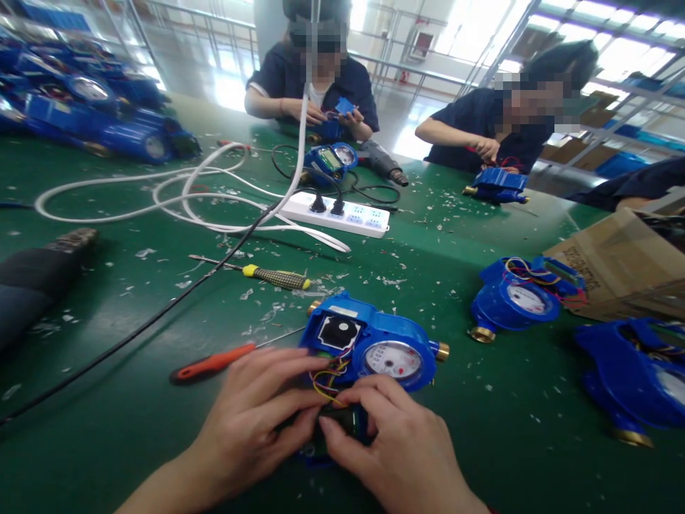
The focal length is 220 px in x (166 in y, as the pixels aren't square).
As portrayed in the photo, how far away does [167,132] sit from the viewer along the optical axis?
1.730ft

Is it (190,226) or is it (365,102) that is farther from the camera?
(365,102)

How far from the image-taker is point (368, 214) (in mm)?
490

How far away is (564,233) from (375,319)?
0.792m

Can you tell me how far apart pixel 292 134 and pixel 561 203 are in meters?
1.127

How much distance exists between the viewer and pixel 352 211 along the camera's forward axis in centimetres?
49.1

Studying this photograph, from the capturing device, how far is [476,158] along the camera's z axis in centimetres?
99.6

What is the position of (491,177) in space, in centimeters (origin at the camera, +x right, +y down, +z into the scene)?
(45.3, -32.4, 63.9)

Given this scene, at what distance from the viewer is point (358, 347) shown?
230 mm

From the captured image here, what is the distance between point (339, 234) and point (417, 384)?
0.360 metres

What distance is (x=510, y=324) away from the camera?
0.304 meters

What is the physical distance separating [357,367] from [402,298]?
18.6 cm

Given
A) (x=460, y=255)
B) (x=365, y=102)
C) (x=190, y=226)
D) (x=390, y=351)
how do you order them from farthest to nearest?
(x=365, y=102) → (x=460, y=255) → (x=190, y=226) → (x=390, y=351)

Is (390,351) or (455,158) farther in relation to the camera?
(455,158)

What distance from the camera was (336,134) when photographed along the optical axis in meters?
0.775

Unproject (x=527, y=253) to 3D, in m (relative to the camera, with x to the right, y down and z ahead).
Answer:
(0.472, -0.011, 0.533)

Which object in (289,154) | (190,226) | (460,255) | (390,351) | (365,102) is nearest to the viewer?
(390,351)

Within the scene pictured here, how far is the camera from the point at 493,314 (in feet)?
1.042

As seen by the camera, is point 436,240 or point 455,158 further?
point 455,158

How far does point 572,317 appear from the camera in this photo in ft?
1.321

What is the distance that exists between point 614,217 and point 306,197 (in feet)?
2.047

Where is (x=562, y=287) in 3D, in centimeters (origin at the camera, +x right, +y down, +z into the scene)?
(31.9, 5.8, 29.9)

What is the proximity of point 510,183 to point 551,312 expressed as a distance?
0.567 metres
